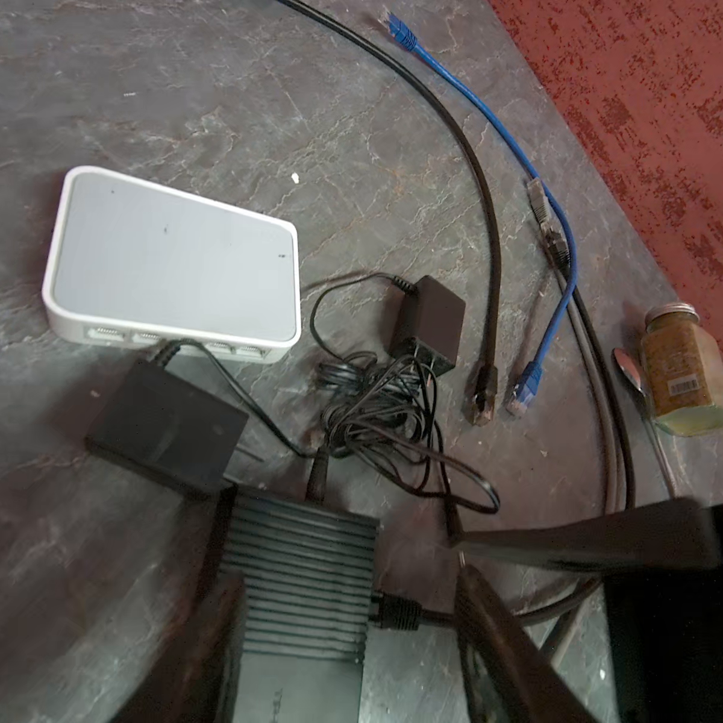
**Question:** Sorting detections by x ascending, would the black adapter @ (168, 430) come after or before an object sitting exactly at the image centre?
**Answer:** before

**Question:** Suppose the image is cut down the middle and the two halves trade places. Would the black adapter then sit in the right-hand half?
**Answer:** yes

